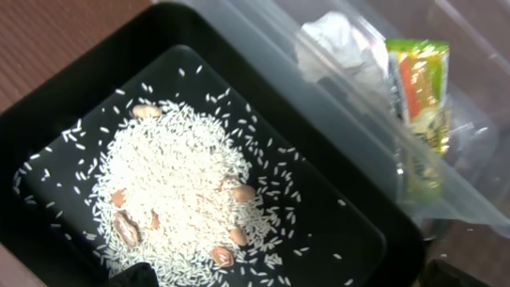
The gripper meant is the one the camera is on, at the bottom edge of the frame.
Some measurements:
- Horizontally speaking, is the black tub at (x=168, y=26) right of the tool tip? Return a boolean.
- false
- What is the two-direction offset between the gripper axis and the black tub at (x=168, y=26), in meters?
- Shift 0.090 meters left and 0.069 meters up.
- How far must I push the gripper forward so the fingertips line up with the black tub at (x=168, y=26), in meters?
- 0.185 meters along the approach axis.
